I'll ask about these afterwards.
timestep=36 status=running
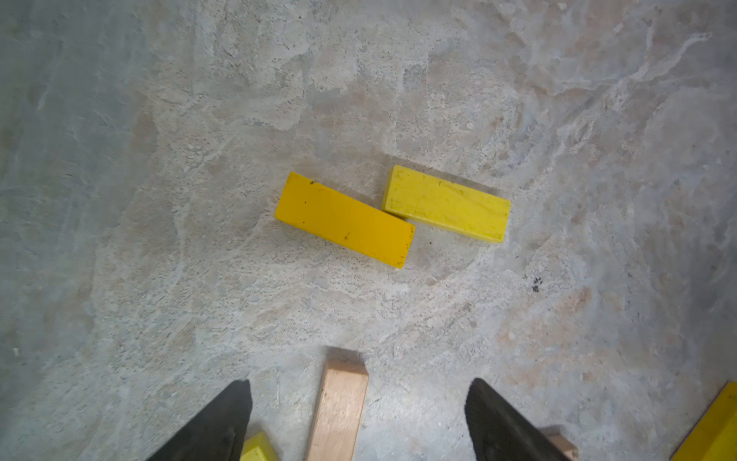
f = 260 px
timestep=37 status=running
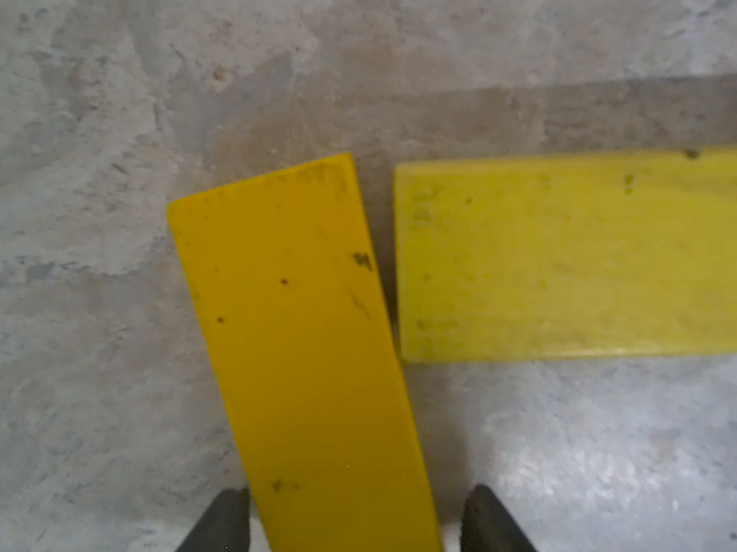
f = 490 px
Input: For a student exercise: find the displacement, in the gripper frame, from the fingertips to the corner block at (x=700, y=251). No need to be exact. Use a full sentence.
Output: Along the gripper's own axes, the corner block at (x=700, y=251) is offset from the fingertips by 2 inches right, 2 inches up and 0 inches back.
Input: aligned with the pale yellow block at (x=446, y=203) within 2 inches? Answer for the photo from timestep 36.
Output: no
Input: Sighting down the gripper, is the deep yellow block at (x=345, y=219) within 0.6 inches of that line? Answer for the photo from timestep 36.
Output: no
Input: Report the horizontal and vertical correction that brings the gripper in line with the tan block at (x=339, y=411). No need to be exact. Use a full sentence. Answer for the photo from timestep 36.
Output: To center the tan block at (x=339, y=411) on the tool axis, the gripper moves 0 inches left and 3 inches down.
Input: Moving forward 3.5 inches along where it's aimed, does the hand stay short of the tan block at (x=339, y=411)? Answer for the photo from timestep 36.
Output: no
